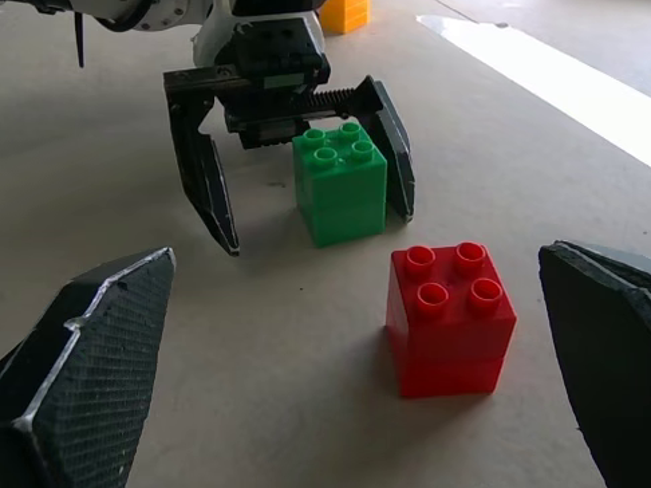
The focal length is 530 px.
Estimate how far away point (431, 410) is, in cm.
16.6
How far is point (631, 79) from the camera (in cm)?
32.8
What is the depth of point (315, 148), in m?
0.218
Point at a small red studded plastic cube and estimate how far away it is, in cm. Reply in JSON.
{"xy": [450, 315], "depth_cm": 14.9}
